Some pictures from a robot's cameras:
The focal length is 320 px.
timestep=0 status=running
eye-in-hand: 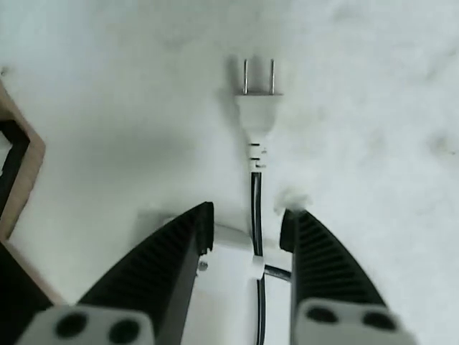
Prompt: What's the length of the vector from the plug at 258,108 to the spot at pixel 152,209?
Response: 0.08 meters

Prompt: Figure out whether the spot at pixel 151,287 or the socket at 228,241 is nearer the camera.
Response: The spot at pixel 151,287

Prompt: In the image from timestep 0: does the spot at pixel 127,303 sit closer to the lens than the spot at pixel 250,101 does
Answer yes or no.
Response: Yes

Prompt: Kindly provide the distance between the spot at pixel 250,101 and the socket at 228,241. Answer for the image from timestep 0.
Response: 0.07 meters

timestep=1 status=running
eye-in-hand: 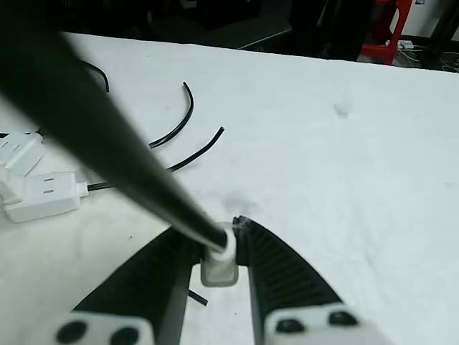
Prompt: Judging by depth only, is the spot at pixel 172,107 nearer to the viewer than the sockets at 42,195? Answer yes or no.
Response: No

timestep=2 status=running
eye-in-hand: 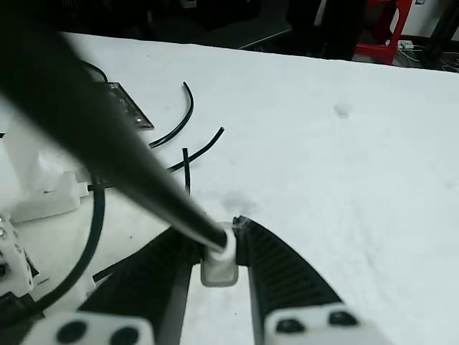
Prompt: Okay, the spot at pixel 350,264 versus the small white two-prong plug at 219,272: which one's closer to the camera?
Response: The small white two-prong plug at 219,272

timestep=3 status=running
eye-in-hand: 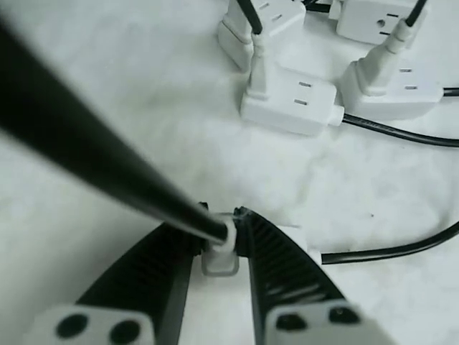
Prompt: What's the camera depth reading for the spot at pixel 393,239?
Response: 0.17 meters

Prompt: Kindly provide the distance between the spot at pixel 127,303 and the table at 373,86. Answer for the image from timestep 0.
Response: 0.15 meters

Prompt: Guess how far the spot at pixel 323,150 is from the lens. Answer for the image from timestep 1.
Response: 0.32 meters

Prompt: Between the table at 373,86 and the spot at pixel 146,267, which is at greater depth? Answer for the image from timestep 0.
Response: The table at 373,86

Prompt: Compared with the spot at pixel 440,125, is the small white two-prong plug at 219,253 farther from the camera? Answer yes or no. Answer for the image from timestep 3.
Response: No

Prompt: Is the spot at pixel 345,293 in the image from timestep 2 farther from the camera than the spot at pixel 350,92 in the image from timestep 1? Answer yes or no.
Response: No

